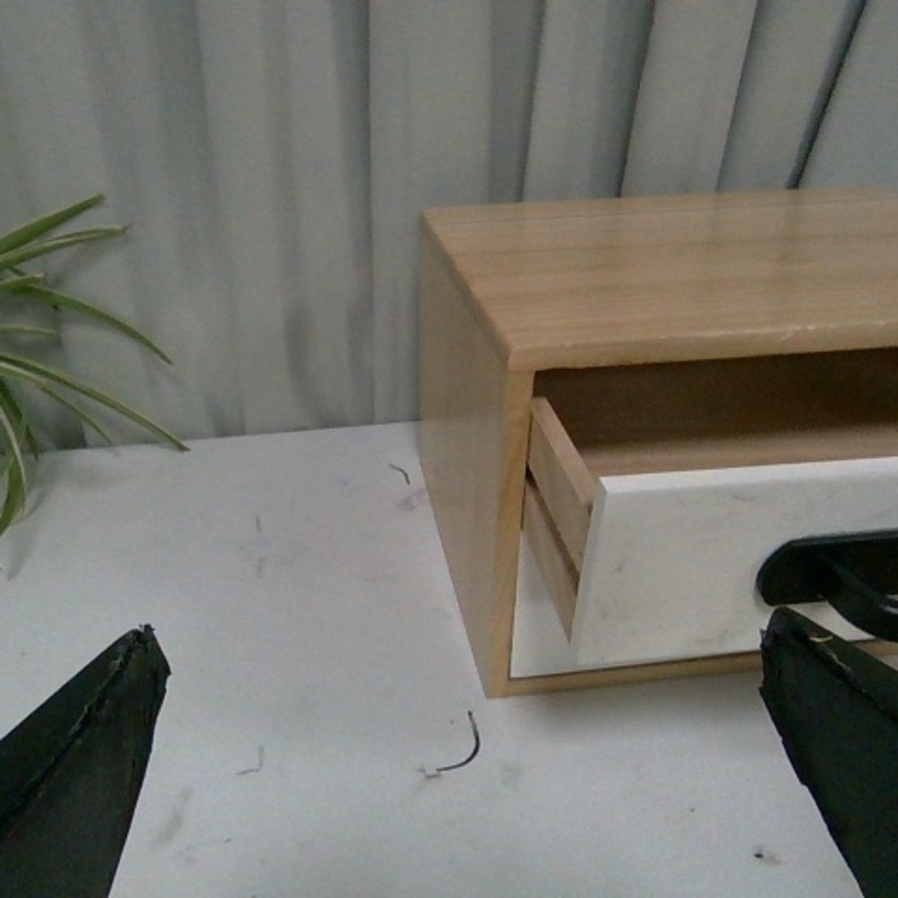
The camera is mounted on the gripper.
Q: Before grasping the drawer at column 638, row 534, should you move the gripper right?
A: Yep
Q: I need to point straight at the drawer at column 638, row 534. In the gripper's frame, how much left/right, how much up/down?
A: 0.077m right; 0.072m down
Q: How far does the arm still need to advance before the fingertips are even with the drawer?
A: About 0.119m
